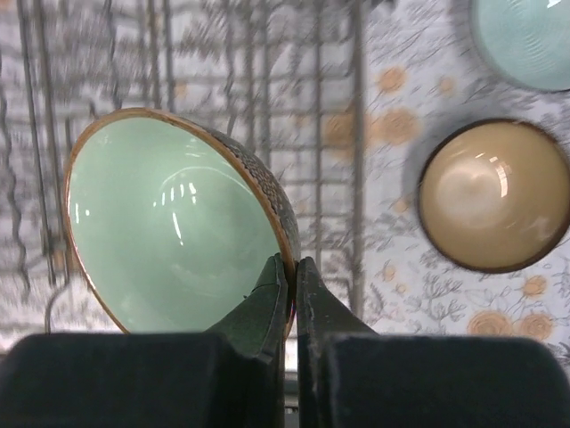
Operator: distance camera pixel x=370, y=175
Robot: It's 33.4 centimetres away.
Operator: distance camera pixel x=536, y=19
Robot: It's 28.2 centimetres away.
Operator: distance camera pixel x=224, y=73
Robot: It's 33.4 centimetres away.
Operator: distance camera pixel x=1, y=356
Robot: It's 40.5 centimetres away.
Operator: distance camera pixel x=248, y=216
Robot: It's 18.3 centimetres away.
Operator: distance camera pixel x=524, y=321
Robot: It's 34.0 centimetres away.
